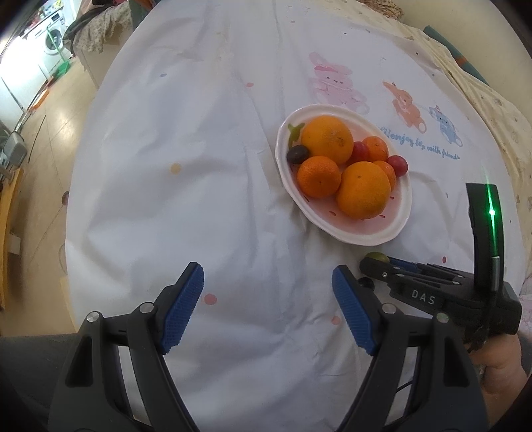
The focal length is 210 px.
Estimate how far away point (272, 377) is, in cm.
14.2
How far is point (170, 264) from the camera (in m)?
0.16
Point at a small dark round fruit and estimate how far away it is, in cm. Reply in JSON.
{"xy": [298, 153], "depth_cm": 21.1}
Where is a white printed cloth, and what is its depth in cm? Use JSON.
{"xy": [176, 180], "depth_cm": 18.1}
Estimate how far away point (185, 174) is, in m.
0.18
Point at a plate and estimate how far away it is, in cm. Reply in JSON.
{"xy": [366, 233], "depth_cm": 21.1}
